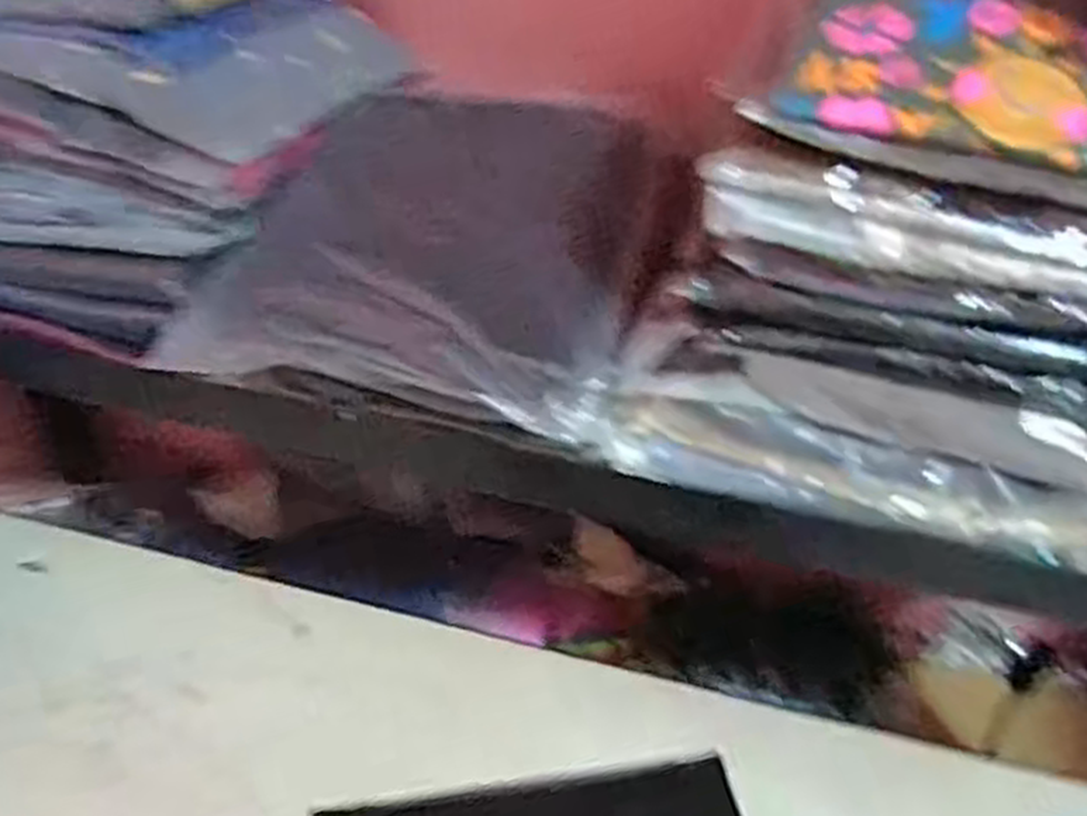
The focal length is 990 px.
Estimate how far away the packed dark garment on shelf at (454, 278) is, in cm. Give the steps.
Endpoints: (146, 360), (690, 168)
True span ~ 41.8 cm
Apparent span = sqrt((690 - 146)**2 + (360 - 168)**2) = 577 px
Depth = focal length * true span / apparent span = 990 * 41.8 / 577 = 71.7 cm
